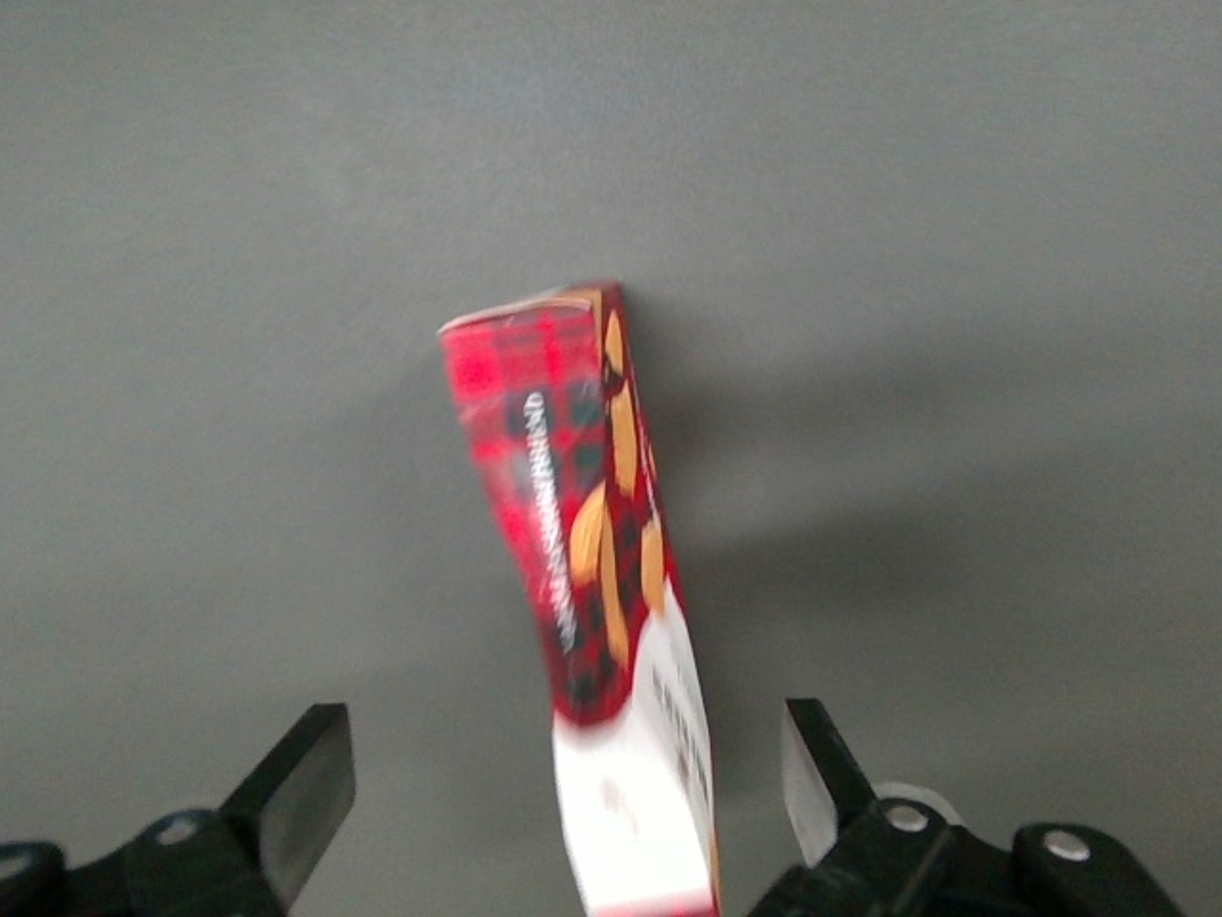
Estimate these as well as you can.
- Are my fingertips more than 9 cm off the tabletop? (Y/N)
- Y
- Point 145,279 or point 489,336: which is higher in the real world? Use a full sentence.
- Of point 145,279 and point 489,336, point 489,336 is higher.
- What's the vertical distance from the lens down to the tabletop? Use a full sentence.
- The lens's height over the tabletop is 29.7 cm.
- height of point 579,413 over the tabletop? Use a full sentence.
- Measured up from the tabletop, point 579,413 is at 10.5 cm.
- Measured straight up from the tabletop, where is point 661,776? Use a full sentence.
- Measured up from the tabletop, point 661,776 is at 10.1 cm.
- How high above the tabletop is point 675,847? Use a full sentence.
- Measured up from the tabletop, point 675,847 is at 10.3 cm.
